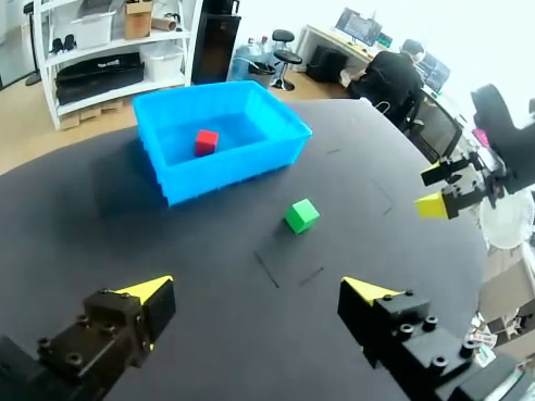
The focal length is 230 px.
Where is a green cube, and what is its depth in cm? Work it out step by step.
Pixel: (302, 215)
Edges: (289, 228), (313, 204)
Size in the image = √((313 − 289)² + (228 − 204)²) = 34 px
True size ≈ 4.5 cm
Depth = focal length × true size ÷ size in the image = 230 × 4.5 ÷ 34 = 30.4 cm
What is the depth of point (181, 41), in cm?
147.4
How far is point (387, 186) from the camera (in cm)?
42.5
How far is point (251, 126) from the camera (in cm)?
41.3
